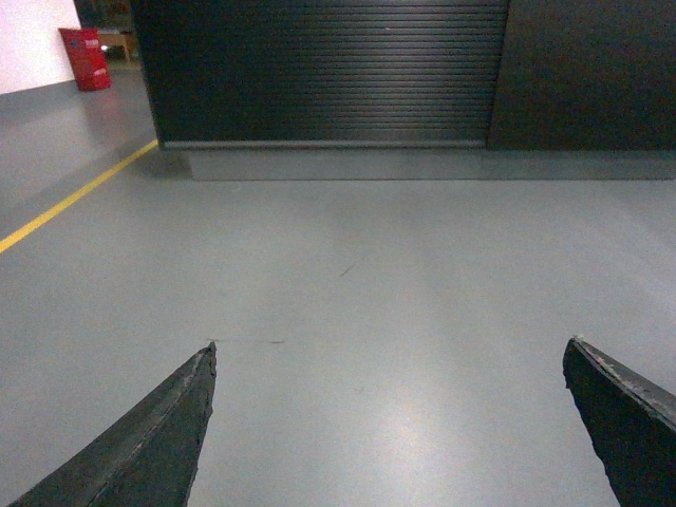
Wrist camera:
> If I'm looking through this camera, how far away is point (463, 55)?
1.59 m.
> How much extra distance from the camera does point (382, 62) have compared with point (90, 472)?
1.55 m.
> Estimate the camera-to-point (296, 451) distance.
0.73 m.
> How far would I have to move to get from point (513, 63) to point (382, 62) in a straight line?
0.48 m.
